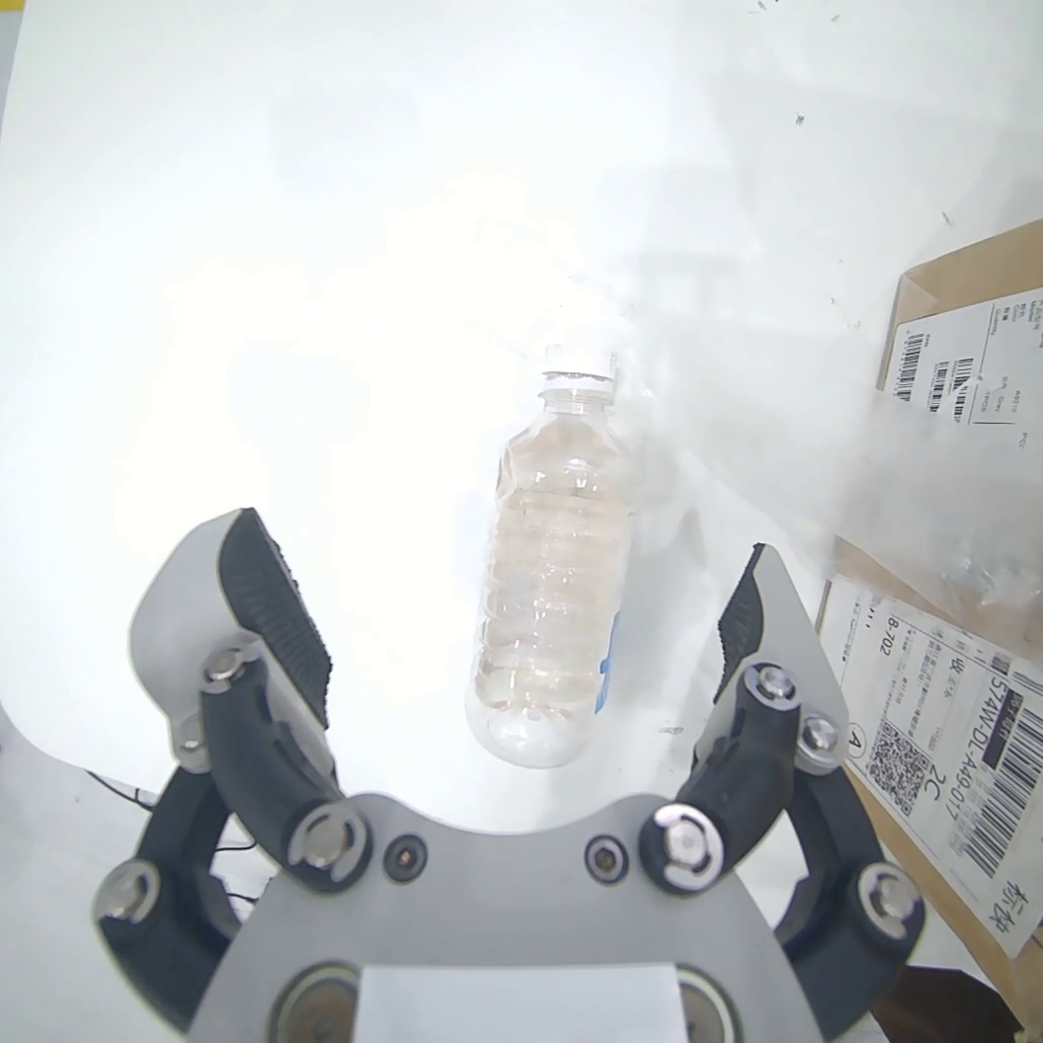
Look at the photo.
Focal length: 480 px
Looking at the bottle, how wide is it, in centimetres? Roughly 5.7 centimeters.
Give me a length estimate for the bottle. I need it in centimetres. Roughly 17.7 centimeters.
